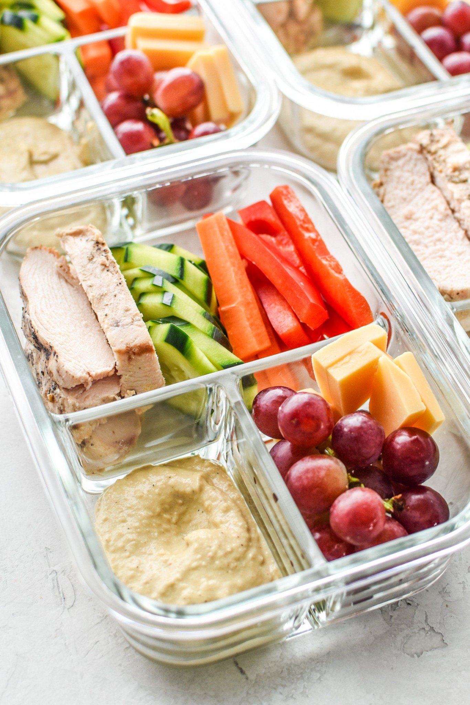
Depth to the carrot stick near (232,287), please. Answer in a sentence.
I'd say 47.8 centimetres.
depth from camera for the red grape near (316,482)
Tell me briefly.
Somewhere near 40.1 centimetres.
What depth does the camera see the bunch of red grapes near (350,472) at? Answer in a sentence.
It's roughly 42.5 centimetres from the lens.
Compute the depth difference, pixel (195,97) minus the grilled chicken slice with char marks near (113,310). Tell me briefly.
About 11.5 centimetres further away.
